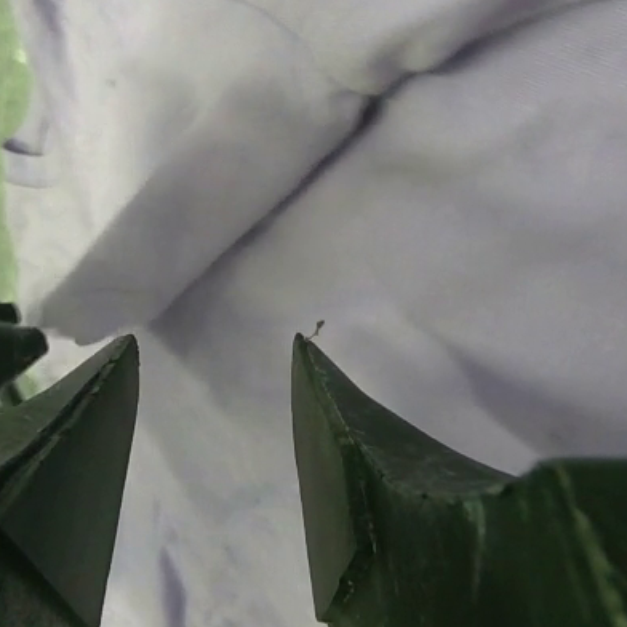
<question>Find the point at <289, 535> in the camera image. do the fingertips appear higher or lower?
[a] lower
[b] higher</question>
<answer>b</answer>
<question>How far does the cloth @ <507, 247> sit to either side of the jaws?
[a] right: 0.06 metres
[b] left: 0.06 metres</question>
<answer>a</answer>
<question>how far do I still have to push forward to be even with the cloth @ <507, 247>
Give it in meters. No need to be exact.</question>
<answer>0.01 metres.</answer>
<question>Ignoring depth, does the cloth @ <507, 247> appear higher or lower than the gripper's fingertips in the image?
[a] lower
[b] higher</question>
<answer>b</answer>
